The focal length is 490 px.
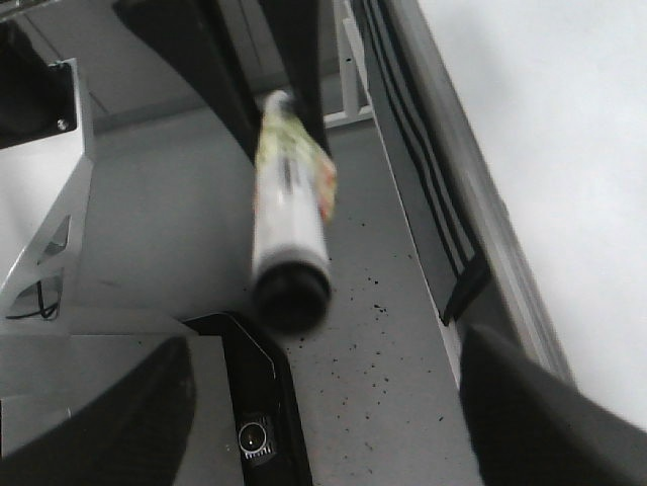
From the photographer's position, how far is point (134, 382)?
90mm

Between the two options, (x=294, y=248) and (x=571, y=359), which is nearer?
(x=294, y=248)

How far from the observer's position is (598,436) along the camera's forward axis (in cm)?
7.1

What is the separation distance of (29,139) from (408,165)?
0.38 metres

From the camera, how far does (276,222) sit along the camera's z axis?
0.333ft

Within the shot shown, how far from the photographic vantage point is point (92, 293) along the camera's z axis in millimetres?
1196

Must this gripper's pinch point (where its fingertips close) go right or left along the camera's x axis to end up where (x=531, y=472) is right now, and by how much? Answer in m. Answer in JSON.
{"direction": "right", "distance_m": 0.033}

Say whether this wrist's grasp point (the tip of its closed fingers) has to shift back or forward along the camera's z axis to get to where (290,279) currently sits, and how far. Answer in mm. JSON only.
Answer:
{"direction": "back", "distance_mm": 18}

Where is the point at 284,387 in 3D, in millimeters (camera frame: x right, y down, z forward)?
(-86, 307, 986)

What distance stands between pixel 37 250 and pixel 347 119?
875mm

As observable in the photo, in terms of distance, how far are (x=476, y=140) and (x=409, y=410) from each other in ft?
2.73

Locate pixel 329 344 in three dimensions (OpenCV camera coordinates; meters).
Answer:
(0.003, 0.245, 1.084)

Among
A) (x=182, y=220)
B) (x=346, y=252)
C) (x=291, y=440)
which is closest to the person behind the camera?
(x=291, y=440)

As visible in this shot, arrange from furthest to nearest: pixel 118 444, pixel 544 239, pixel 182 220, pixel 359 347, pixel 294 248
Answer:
pixel 182 220 > pixel 359 347 > pixel 544 239 > pixel 294 248 > pixel 118 444

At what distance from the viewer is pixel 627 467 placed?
6.3 cm

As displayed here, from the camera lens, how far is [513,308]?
25.8 cm

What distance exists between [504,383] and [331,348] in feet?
3.32

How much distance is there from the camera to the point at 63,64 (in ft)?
1.49

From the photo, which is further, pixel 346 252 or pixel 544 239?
pixel 346 252

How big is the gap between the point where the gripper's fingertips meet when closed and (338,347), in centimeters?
98.5

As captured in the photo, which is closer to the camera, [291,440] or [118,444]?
[118,444]

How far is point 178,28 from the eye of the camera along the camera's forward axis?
0.447 feet

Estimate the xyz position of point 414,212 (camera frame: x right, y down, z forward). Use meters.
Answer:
(0.106, -0.025, 0.602)

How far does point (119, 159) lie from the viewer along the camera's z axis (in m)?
1.34

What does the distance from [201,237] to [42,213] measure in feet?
2.58

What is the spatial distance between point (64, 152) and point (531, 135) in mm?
396

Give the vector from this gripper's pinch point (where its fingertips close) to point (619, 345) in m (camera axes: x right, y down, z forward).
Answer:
(0.127, 0.018, 0.102)
